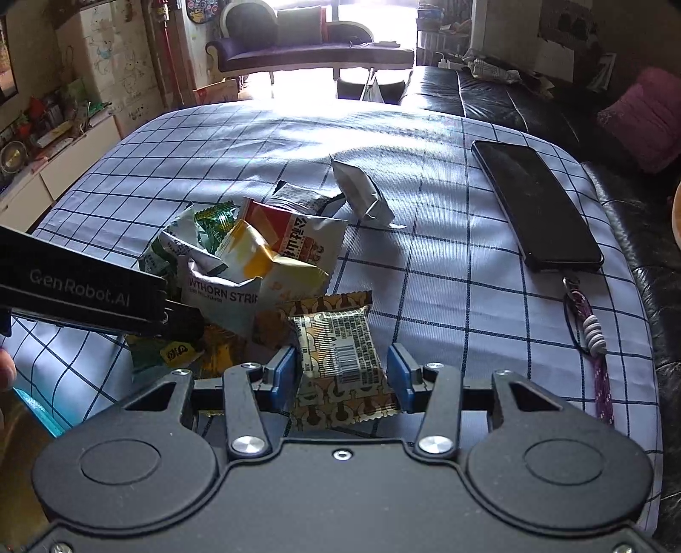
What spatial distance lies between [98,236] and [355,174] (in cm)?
24.9

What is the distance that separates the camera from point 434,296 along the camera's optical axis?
0.19 meters

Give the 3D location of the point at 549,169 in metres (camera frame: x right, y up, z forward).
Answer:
(0.209, 0.111, 0.261)

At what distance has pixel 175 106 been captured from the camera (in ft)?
7.10

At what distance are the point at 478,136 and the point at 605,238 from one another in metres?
0.18

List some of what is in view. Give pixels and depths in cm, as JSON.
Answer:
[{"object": "flat patterned wafer packet", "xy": [340, 362], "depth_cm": 14.7}]

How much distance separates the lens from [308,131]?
323 millimetres

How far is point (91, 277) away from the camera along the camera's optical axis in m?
0.07

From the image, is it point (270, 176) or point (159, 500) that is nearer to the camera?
point (159, 500)

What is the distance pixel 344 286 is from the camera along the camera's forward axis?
0.648ft

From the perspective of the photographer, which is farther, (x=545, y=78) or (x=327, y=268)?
(x=545, y=78)

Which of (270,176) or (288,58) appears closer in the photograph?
(270,176)

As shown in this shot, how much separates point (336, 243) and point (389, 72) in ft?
8.04

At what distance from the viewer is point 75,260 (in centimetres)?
6.8

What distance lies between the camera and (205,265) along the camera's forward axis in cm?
17.8

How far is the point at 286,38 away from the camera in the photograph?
2.10 m

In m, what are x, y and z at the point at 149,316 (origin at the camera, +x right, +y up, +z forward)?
(-0.067, -0.013, 0.094)

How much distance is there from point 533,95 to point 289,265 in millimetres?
1763
